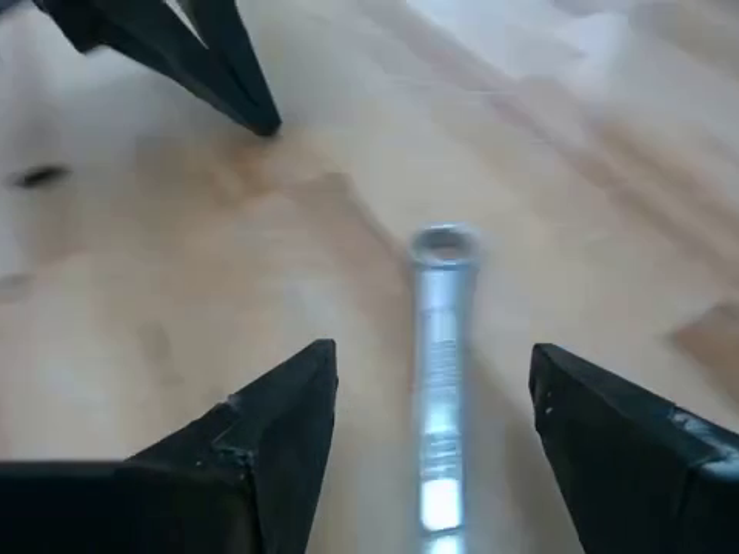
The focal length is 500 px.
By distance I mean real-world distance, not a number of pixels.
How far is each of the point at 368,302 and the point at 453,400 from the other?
3.8cm

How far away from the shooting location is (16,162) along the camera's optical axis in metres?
0.188

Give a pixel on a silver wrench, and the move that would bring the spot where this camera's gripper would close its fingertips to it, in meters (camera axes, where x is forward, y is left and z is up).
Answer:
(438, 383), offset (0.019, -0.004, -0.008)

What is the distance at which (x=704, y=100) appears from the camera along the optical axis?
0.204 m

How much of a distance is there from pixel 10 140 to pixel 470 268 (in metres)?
0.183

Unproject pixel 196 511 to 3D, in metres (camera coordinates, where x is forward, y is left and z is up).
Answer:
(0.047, 0.016, -0.022)

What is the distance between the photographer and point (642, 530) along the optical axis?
65mm

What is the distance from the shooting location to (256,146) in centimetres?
19.0

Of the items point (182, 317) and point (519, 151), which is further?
point (519, 151)

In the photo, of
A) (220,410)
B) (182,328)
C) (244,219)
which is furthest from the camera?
(244,219)

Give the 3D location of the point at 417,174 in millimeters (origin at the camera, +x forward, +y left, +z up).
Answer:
(178, -17, 37)

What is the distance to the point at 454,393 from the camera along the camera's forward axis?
0.412 feet

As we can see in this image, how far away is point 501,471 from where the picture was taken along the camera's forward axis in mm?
113

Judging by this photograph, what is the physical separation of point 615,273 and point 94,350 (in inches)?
5.94

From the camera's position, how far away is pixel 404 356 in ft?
0.434

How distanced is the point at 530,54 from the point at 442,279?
5.60 inches

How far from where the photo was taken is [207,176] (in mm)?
180

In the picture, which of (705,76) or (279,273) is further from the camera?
(705,76)
